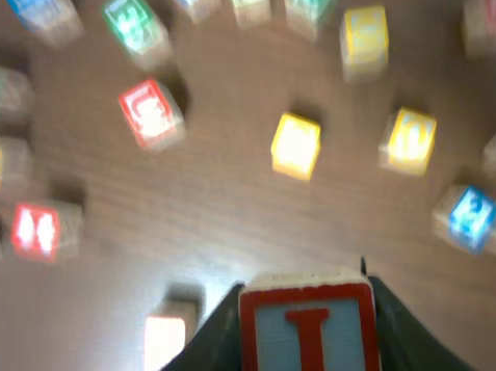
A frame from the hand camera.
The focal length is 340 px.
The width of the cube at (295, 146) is 1.3 inches.
